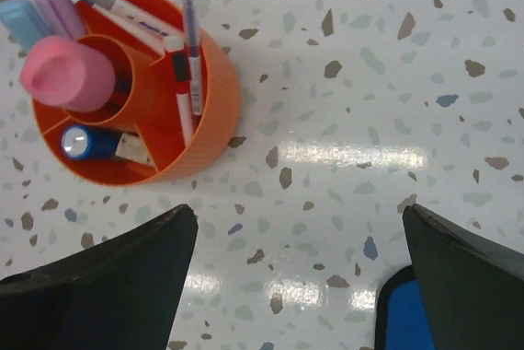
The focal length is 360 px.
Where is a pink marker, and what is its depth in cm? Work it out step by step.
Location: (66, 75)
Edges: (58, 106), (80, 44)
Apparent span = sqrt((80 - 58)^2 + (106 - 44)^2) = 66 px
True span ≈ 3.9 cm
Distance from the camera = focal length * true span / apparent span = 360 * 3.9 / 66 = 21.3 cm
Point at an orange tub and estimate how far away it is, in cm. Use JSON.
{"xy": [158, 128], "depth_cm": 27.6}
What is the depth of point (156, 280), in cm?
11.2
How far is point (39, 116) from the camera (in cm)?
27.5
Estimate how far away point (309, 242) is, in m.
0.344
